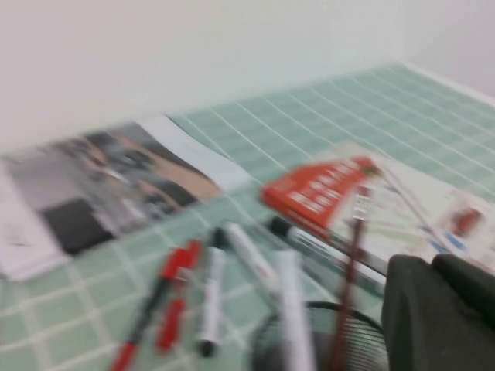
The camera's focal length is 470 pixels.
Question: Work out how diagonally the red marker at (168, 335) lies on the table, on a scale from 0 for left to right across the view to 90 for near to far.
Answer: approximately 84 deg

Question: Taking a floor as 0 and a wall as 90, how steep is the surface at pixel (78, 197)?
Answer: approximately 1 deg

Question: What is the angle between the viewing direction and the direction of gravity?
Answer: approximately 56 deg

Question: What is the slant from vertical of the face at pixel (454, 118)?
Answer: approximately 90 deg

